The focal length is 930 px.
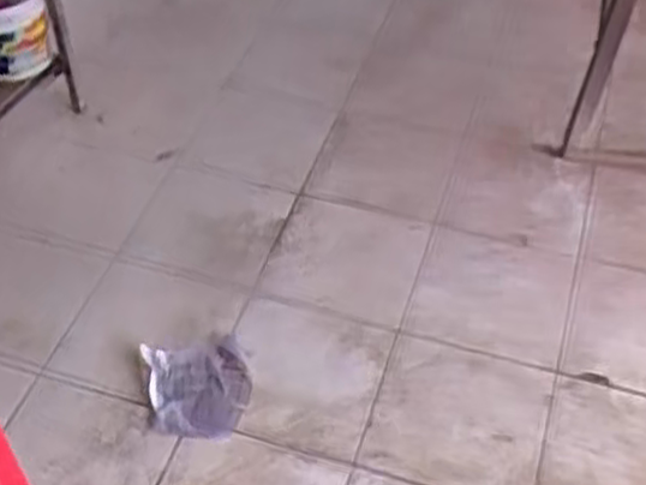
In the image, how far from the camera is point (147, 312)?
180.0 centimetres

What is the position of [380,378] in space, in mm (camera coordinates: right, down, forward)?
(102, 244, 1661)

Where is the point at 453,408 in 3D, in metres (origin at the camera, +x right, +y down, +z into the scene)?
(0.230, 0.293, 1.639)

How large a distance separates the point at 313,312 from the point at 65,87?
2.610 feet

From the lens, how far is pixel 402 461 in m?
1.576

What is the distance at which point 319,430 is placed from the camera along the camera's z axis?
5.311 ft

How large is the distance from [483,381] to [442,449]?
166 millimetres

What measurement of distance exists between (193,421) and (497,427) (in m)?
0.527

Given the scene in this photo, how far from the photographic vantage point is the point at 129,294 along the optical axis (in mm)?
1820

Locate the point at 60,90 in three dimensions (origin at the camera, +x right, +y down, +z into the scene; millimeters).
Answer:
(-591, -342, 2074)

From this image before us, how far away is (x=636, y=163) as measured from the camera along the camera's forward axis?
2.076 m

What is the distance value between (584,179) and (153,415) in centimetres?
107.7

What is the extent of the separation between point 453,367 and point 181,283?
541 millimetres

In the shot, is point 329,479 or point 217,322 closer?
point 329,479

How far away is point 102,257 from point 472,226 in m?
0.770

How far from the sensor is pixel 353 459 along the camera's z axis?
159.3cm

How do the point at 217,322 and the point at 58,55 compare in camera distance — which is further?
the point at 58,55

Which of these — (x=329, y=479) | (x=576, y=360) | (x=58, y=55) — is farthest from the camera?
(x=58, y=55)

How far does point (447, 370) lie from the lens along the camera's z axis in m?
1.688

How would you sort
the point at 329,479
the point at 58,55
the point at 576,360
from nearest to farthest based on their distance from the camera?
the point at 329,479, the point at 576,360, the point at 58,55

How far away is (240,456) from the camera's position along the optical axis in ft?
5.131

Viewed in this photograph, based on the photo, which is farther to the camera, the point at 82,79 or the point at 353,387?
the point at 82,79

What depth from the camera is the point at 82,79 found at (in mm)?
2088
